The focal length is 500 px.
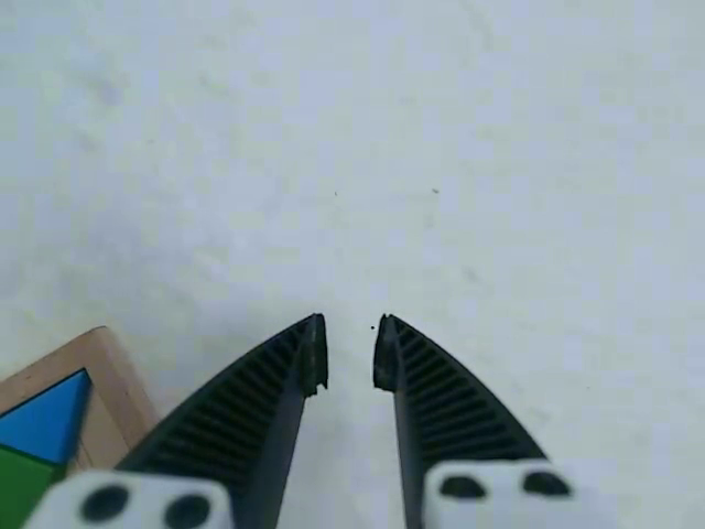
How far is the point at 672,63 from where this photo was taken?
158 mm

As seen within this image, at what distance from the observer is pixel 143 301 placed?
18.4 centimetres

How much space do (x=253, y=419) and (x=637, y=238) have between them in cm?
13.0

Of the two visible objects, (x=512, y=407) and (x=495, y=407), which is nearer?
(x=495, y=407)

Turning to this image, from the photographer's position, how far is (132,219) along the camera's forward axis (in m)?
0.18

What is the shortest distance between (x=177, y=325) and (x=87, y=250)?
46 millimetres

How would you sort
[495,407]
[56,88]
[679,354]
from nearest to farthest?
[495,407], [679,354], [56,88]

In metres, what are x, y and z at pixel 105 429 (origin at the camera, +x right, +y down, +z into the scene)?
(-0.093, 0.059, 0.179)

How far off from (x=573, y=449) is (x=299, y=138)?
0.14 m

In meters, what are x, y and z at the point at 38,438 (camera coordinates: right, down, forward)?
(-0.116, 0.062, 0.176)

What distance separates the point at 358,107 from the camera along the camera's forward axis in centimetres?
17.4

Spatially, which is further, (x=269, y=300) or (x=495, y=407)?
(x=269, y=300)

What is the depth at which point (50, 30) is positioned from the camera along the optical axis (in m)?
0.19

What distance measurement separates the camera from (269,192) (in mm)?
178

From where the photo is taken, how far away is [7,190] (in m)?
0.19

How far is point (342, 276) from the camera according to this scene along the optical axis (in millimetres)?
173

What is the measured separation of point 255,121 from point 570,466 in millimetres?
158

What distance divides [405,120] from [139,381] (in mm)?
134

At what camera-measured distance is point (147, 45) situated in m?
0.19

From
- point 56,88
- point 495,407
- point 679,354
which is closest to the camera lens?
point 495,407

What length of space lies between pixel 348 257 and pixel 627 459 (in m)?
0.11

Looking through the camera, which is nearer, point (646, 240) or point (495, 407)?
point (495, 407)

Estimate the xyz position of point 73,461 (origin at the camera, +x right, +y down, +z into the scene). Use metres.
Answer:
(-0.106, 0.071, 0.180)
